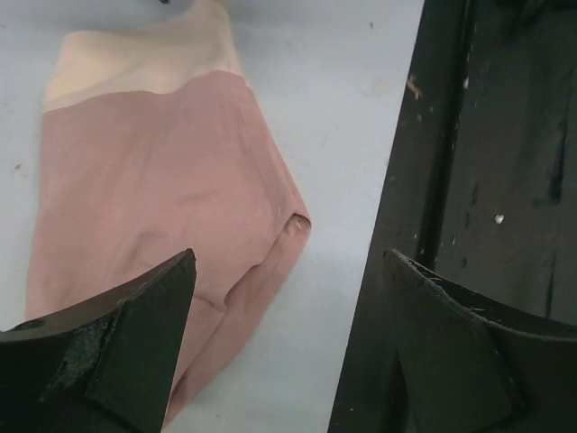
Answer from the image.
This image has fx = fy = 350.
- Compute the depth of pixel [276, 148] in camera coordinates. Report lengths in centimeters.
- From where the picture was taken, pixel [276, 148] is about 22.9 cm away.
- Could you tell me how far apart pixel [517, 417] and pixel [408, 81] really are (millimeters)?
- Taking depth into account, pixel [517, 417] and pixel [408, 81] are 216 mm apart.
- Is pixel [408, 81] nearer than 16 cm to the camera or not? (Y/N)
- N
